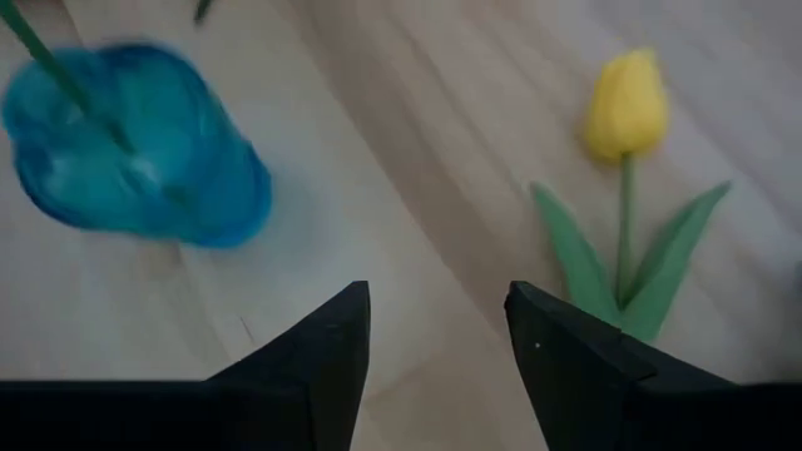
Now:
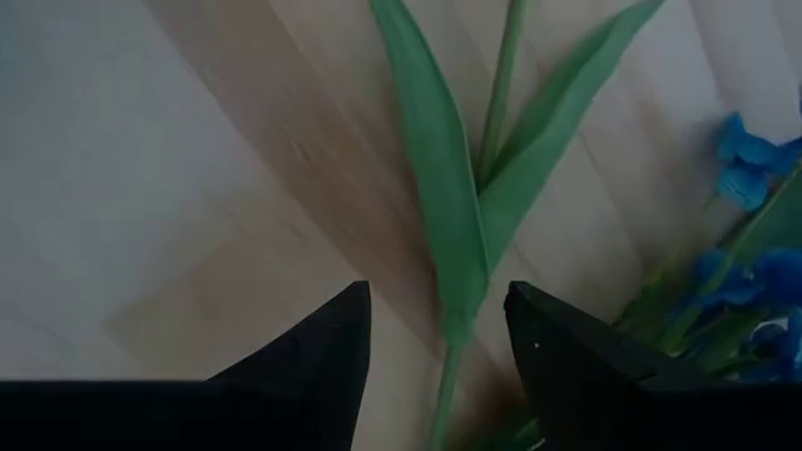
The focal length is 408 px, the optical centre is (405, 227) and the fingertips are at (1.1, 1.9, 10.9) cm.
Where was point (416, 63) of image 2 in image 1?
[568, 237]
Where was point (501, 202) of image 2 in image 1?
[639, 315]
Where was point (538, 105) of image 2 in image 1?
[653, 253]
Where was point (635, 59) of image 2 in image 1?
[723, 221]
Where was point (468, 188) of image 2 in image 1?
[612, 309]
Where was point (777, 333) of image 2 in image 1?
out of view
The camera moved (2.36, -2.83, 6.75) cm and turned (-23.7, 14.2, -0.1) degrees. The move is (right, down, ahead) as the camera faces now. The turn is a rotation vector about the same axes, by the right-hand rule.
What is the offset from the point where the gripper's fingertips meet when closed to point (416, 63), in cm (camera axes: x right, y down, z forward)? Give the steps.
In image 1: (568, 237)
Lens distortion: small
Without the rotation = (568, 237) rotated by (23.7, -14.2, 0.1) degrees = (466, 64)
Parallax in x = 466 - 416 = 50 px
Pixels from centre = 466 - 405 = 61 px
Depth = (focal length * move right - pixels from centre * move ahead) / parallax = (408 * 2.36 - 61 * 6.75) / 50 = (962.88 - 411.75) / 50 = 551.13 / 50 = 11.0 cm
Right of the camera = (x - centre x) * depth / focal length = (416 - 405) * 11.0 / 408 = 0.3 cm
Down from the camera = (y - centre y) * depth / focal length = (63 - 227) * 11.0 / 408 = -4.4 cm
Offset = (right, down, depth) - fingertips = (0.3, -4.4, 11.0) - (1.1, 1.9, 10.9) = (-0.8, -6.3, 0.1) cm
Between the fingers? no
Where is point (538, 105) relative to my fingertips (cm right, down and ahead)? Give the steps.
In image 1: (653, 253)
Lens distortion: small, but the point shifts too little to triangulate reliably
Estimated depth: about 12.4 cm
Right of the camera = (x - centre x) * depth / focal length = (538 - 405) * 12.4 / 408 = 4.0 cm
Down from the camera = (y - centre y) * depth / focal length = (105 - 227) * 12.4 / 408 = -3.7 cm
Offset = (right, down, depth) - fingertips = (4.0, -3.7, 12.4) - (1.1, 1.9, 10.9) = (2.9, -5.6, 1.5) cm
Between the fingers? no
